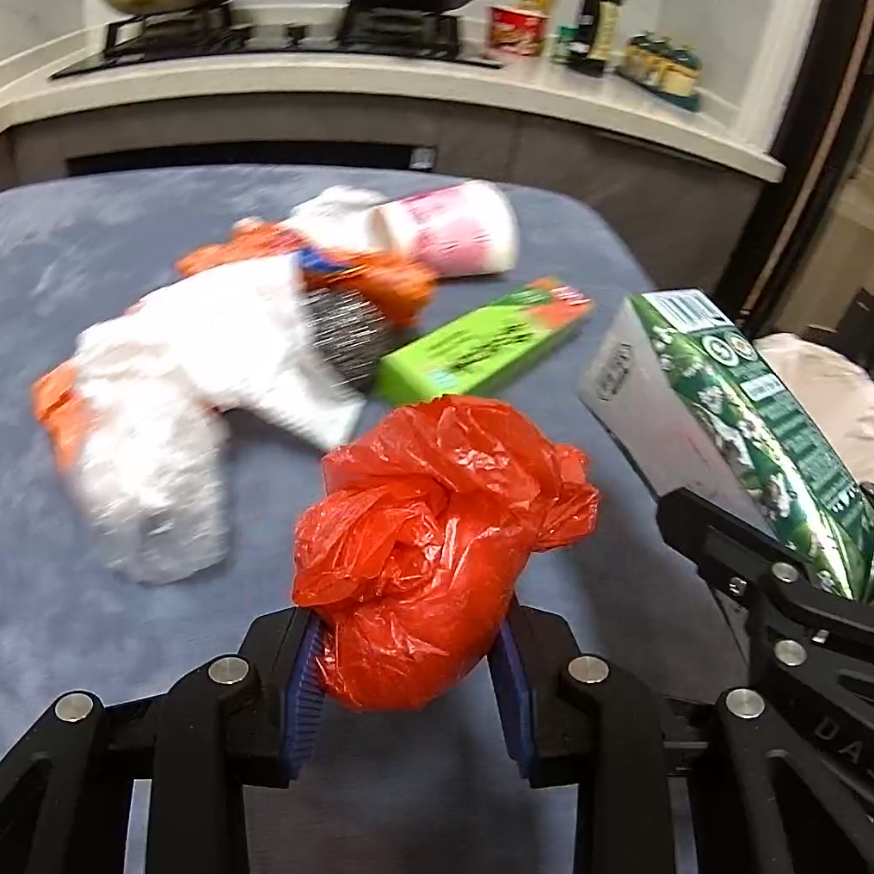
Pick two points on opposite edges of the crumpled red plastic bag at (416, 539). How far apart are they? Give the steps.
Physical size ≈ 4.6 cm
Edge pixels: (323, 458), (505, 616)
Apparent size = √((505 - 323)² + (616 - 458)²) = 241 px
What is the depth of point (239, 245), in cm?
26.2
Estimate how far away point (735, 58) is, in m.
0.724
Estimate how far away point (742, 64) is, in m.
0.707
